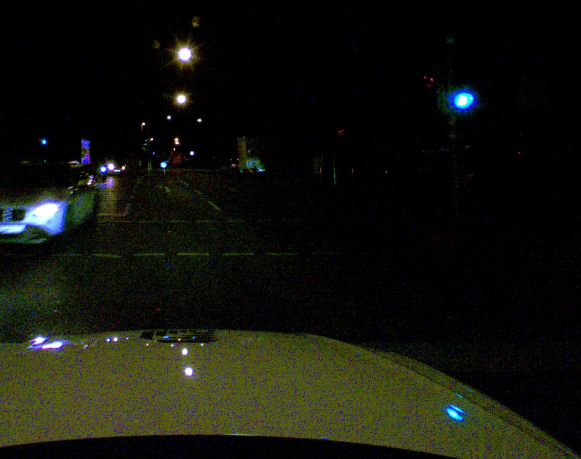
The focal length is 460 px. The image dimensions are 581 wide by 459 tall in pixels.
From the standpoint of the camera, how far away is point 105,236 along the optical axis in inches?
339

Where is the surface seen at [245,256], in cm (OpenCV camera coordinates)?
(-73, 42, 734)

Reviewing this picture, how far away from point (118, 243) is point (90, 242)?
1.68ft

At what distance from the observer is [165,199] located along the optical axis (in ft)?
54.0

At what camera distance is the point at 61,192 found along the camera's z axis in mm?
7925

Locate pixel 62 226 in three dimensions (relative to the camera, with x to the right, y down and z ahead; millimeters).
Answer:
(-4028, 26, 7664)

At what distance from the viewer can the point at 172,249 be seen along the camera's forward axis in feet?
25.4

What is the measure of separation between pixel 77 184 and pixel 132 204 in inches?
233

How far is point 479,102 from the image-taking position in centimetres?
3227

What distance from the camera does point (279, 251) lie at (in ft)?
25.8

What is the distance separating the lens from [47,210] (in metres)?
7.47

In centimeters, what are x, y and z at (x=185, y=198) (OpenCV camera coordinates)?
(-398, -108, 1732)

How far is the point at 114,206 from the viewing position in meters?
14.1

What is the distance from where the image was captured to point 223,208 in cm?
1418
